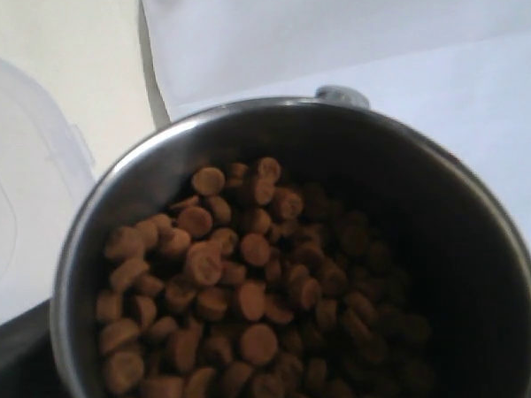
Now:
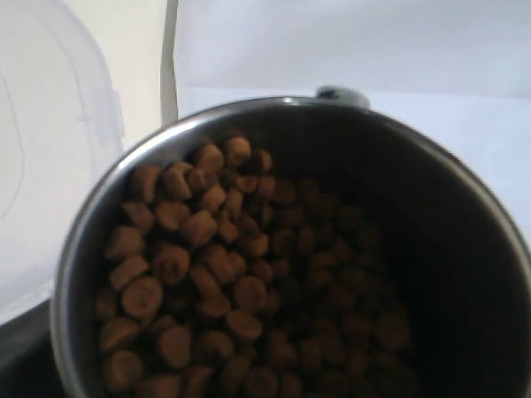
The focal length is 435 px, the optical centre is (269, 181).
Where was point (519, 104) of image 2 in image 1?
[500, 39]
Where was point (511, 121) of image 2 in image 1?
[495, 59]
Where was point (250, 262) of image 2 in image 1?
moved
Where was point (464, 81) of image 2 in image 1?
[439, 31]
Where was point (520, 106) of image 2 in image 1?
[501, 41]
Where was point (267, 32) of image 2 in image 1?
[238, 32]
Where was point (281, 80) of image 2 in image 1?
[262, 75]
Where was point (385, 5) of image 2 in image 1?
out of view
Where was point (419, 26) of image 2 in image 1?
out of view
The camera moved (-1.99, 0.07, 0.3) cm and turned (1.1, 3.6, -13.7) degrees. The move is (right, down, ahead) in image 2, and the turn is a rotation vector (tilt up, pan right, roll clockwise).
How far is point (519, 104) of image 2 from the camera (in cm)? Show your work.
Match in image 1: (500, 39)
Lens distortion: small
Corrected for the turn = (500, 39) rotated by (-1.1, -3.6, 13.7) degrees = (490, 106)
Disparity in x = 490 - 519 = -29 px
Pixels from centre = 490 - 269 = 221 px
Depth = (focal length × move right - pixels from centre × move ahead) / disparity = (435 × (-1.99) - 221 × 0.3) / (-29) = (-865.65 - 66.3) / (-29) = -931.95 / (-29) = 32.1 cm
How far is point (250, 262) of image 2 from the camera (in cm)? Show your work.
Match in image 1: it moved, so can't triangulate
Estimated depth ≈ 10.3 cm
